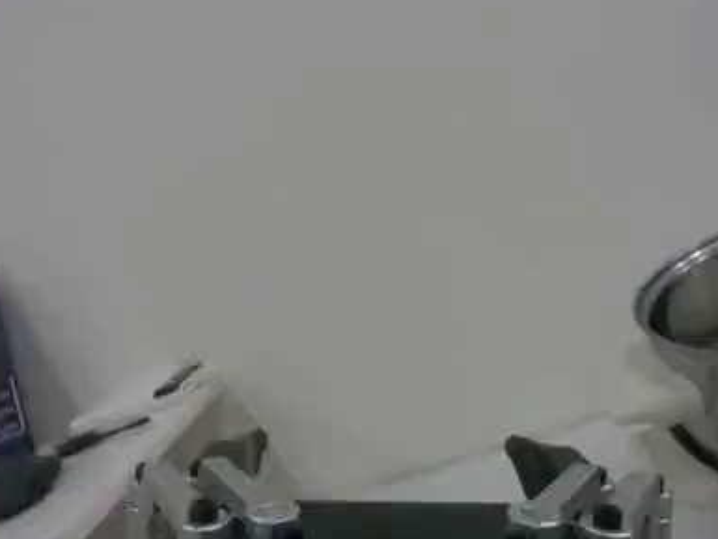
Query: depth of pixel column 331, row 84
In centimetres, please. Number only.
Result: 69.7
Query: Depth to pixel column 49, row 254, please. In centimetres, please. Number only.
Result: 79.3
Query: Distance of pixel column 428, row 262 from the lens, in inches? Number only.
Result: 28.5
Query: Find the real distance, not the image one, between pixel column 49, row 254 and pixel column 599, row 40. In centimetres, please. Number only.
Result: 70.1
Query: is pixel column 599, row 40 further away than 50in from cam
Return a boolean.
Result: False
